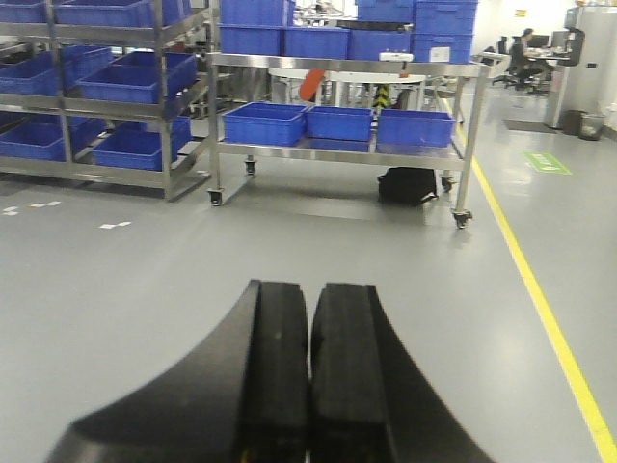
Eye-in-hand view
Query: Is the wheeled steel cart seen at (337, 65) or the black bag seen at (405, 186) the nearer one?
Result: The wheeled steel cart.
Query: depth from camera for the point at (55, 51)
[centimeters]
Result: Approx. 268.1 cm.
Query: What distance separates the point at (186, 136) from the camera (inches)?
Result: Approx. 125.5 in.
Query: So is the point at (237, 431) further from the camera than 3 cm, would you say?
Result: Yep.
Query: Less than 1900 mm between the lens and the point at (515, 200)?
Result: Nope.
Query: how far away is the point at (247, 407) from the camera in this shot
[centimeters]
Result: Approx. 7.5 cm.
